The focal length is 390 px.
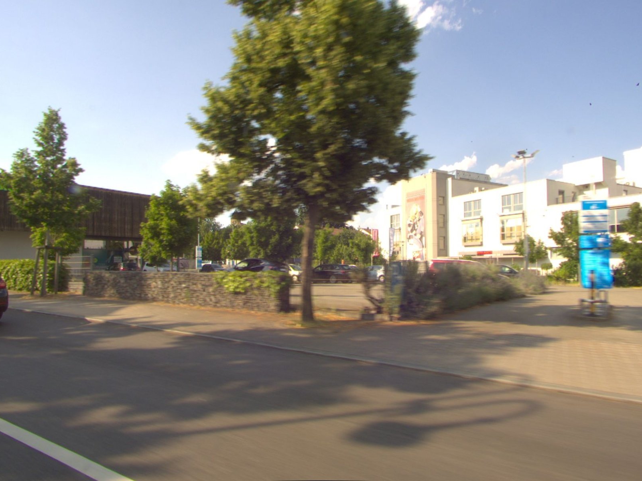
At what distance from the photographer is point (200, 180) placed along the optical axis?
945 centimetres

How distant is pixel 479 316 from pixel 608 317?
2.89 m

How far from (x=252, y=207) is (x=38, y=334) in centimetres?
450

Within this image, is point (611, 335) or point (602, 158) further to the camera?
point (602, 158)

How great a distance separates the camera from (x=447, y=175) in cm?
6521

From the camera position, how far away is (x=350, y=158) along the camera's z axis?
762 cm

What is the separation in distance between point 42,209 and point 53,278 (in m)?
2.45

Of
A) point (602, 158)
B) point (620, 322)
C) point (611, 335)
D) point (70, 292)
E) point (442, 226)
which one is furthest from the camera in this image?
point (442, 226)

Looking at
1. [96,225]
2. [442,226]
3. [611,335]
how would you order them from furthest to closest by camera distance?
[442,226]
[96,225]
[611,335]

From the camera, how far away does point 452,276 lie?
11239 millimetres

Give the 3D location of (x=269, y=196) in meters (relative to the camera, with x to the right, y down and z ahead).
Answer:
(-1.24, -1.01, 9.40)

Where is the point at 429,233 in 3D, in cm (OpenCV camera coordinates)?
(1761, -110, 6411)

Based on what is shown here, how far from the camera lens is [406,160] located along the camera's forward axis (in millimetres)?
9327

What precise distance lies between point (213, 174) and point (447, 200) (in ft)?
197

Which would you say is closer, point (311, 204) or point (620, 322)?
point (311, 204)

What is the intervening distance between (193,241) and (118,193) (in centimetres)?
3141

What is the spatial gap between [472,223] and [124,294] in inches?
2193

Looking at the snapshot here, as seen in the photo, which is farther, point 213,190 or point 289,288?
point 289,288

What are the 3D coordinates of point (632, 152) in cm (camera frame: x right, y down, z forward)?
(4625, -1261, 5886)

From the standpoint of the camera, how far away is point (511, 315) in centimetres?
1021

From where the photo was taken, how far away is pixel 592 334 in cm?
729

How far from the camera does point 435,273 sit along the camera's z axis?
10.2 metres

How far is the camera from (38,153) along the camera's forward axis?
42.3 feet
